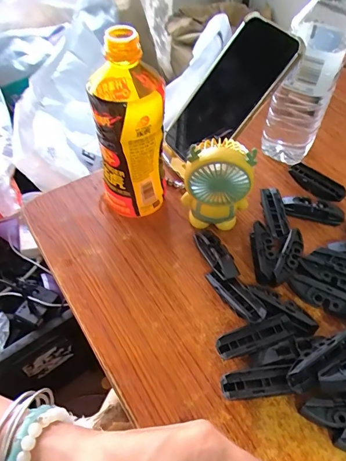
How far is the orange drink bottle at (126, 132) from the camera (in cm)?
37.1
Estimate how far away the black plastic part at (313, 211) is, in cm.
41.7
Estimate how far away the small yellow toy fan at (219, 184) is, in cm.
37.8
